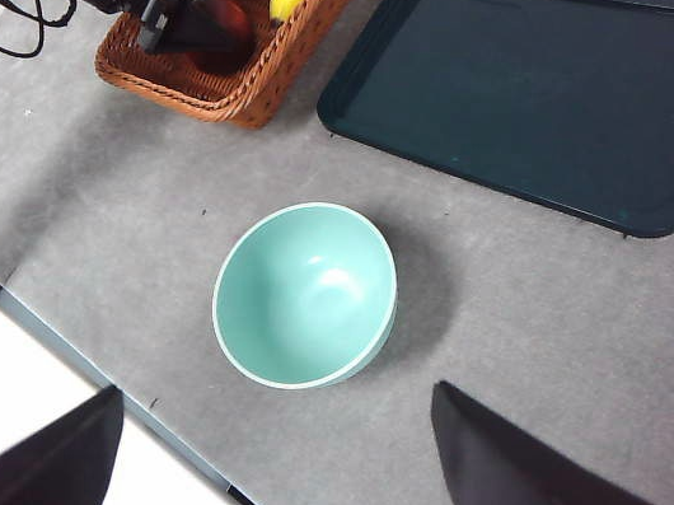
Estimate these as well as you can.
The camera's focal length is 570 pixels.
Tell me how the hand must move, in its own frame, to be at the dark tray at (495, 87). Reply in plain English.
Measured from the fingertips in the end effector's frame, the dark tray at (495, 87) lies 0.153 m to the right, 0.042 m up and 0.317 m forward.

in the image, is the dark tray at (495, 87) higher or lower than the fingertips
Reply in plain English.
The dark tray at (495, 87) is higher in the image.

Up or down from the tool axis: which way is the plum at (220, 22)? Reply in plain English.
To aim directly at the plum at (220, 22), the end effector must shift, in its own frame, up.

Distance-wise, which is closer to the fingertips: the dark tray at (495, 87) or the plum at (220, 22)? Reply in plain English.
Of the plum at (220, 22) and the dark tray at (495, 87), the fingertips are closer to the dark tray.

